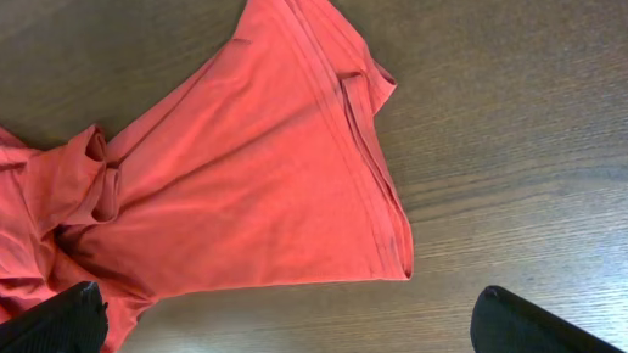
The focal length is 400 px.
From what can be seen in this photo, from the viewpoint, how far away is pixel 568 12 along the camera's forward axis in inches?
10.00

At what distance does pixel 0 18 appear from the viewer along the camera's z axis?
39.0cm

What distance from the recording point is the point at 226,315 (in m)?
0.358

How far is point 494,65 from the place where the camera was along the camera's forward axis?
270 millimetres

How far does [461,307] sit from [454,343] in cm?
2.9

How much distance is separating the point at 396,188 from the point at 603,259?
0.453ft

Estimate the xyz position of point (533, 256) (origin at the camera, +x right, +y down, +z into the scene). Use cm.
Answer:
(14.9, 5.4, 28.1)

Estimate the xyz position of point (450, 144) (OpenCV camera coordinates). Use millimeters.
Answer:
(96, -23, 285)

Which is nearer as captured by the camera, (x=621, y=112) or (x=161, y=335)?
(x=621, y=112)

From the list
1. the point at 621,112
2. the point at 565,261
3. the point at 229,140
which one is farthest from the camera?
the point at 229,140

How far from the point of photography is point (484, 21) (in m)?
0.268

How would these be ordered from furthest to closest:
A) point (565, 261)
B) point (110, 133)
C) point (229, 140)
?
point (110, 133) → point (229, 140) → point (565, 261)

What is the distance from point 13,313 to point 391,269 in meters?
0.416

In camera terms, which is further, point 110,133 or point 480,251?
point 110,133

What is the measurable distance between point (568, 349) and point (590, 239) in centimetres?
24.4

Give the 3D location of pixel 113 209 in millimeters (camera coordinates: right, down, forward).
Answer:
(-181, 30, 346)

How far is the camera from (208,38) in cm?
32.6

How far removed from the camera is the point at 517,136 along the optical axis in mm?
273

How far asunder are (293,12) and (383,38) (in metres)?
0.069

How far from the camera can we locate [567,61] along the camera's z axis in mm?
258

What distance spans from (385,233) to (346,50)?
13.9 centimetres

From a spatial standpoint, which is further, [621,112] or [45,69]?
[45,69]

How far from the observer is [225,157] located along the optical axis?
1.070ft
